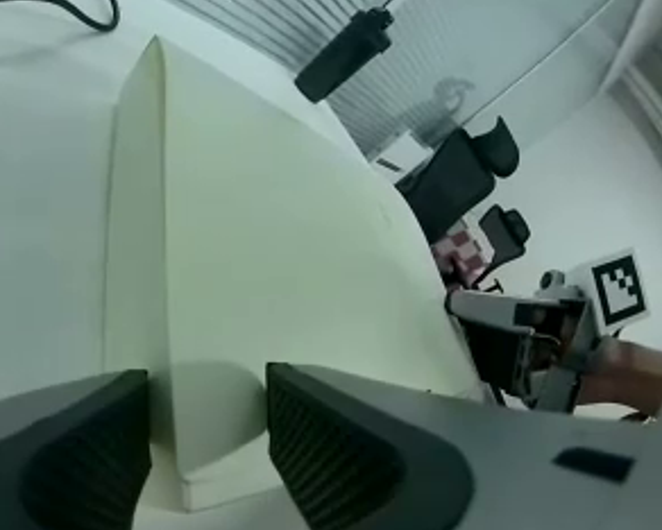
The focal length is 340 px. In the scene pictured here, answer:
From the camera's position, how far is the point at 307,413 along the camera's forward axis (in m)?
0.089

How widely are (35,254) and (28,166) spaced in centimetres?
5.1

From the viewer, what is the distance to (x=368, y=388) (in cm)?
8.9

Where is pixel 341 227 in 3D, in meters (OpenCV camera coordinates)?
(0.005, -0.018, 0.177)

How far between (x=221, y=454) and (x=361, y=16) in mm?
649

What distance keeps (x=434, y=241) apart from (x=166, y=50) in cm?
180.0

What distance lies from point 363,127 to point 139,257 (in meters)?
1.064

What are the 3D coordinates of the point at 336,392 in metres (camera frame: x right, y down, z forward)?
(0.002, 0.031, 0.087)

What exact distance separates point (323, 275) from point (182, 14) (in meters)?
0.444

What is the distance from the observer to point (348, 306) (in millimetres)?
159

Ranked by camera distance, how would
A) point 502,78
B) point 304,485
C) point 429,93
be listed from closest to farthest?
point 304,485 < point 429,93 < point 502,78

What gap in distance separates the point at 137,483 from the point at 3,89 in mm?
207

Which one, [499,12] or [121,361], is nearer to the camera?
[121,361]

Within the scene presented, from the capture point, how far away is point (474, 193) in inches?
64.64

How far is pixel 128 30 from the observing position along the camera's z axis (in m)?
0.238

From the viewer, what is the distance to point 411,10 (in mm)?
663

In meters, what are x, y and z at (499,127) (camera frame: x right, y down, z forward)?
(0.739, -0.534, 1.413)

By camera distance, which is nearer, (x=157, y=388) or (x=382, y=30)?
(x=157, y=388)

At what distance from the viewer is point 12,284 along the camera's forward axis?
99 mm

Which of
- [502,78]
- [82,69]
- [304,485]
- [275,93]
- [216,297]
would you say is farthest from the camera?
[502,78]

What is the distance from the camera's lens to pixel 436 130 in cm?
140.2

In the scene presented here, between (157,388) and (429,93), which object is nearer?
(157,388)

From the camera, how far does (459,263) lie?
1.819 meters
